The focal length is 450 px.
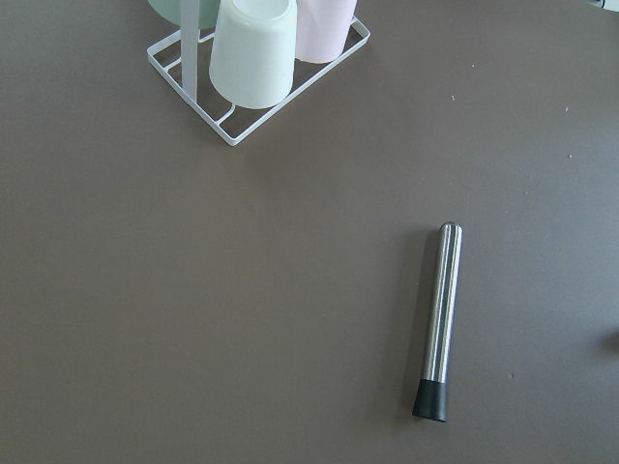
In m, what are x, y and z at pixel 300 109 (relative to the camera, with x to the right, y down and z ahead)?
(-0.011, -0.142, 0.510)

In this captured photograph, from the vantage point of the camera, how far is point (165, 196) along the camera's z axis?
17.55 inches

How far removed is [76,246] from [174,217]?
0.090m

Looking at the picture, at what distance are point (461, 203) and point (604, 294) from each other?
209mm

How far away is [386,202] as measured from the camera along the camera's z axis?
19.86 inches

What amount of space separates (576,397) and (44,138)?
2.030 ft

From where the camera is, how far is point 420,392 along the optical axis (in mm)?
440

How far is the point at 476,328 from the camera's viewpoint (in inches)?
19.28

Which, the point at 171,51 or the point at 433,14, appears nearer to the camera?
the point at 171,51

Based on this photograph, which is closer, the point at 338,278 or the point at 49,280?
the point at 49,280

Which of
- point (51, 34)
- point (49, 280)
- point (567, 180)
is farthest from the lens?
point (567, 180)

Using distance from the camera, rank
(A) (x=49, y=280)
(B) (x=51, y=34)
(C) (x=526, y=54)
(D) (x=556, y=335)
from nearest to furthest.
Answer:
(A) (x=49, y=280), (B) (x=51, y=34), (D) (x=556, y=335), (C) (x=526, y=54)

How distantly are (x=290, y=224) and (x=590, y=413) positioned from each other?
1.287 ft

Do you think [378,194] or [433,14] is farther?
[433,14]

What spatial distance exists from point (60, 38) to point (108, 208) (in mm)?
194

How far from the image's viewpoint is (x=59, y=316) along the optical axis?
1.292 ft

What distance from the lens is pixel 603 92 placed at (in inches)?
25.19

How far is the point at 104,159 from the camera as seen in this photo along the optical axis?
17.35 inches

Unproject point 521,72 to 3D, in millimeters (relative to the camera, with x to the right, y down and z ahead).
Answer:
(288, -220, 611)

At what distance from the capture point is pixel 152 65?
48.0 cm

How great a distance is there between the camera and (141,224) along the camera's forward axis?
0.432 metres

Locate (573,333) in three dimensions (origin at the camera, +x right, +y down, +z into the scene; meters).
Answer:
(0.304, 0.114, 0.519)
